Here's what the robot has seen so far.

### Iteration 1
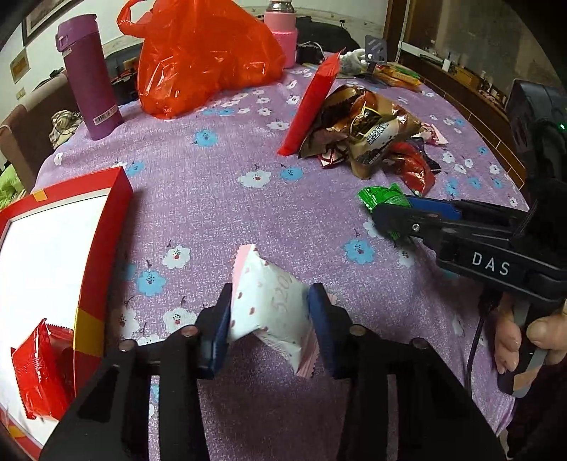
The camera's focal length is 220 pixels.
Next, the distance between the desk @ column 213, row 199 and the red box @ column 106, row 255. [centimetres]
around 9.5 cm


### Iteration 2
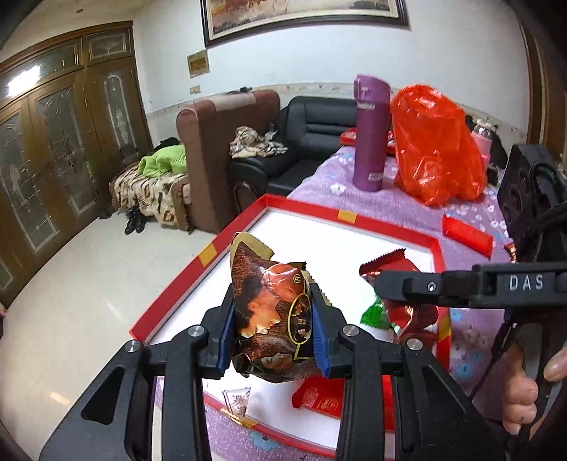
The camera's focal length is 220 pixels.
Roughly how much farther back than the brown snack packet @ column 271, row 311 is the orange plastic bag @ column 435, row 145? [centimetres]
around 22.4 cm

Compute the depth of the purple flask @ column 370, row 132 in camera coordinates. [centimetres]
around 32.8 cm

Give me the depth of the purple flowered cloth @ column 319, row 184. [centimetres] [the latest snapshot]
around 37.8 cm


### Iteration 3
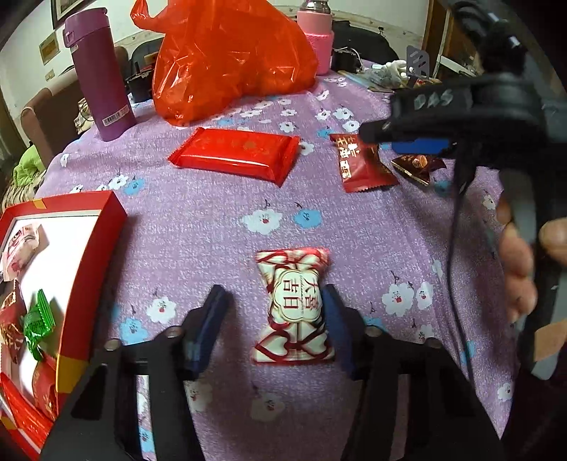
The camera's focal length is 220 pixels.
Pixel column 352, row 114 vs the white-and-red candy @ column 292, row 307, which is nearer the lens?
the white-and-red candy @ column 292, row 307

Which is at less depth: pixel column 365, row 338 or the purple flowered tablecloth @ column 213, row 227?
pixel column 365, row 338

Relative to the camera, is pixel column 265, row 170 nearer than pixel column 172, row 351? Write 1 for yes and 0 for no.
0

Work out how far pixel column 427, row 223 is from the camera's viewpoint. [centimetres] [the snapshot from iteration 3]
around 15.5 cm

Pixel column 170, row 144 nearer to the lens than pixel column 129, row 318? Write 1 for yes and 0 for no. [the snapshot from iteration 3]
0

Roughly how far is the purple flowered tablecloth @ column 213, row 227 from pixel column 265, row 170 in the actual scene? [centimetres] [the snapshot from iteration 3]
around 6.1 cm

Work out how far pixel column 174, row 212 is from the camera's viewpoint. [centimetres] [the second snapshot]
around 157.1 cm

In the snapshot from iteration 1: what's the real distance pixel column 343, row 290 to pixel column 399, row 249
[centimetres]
around 6.1 cm

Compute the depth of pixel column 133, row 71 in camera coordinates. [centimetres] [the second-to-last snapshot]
around 195.0 cm

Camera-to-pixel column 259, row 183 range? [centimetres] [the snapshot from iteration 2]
around 130.5 cm

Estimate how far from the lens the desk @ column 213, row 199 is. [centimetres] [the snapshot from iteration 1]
around 17.0 cm

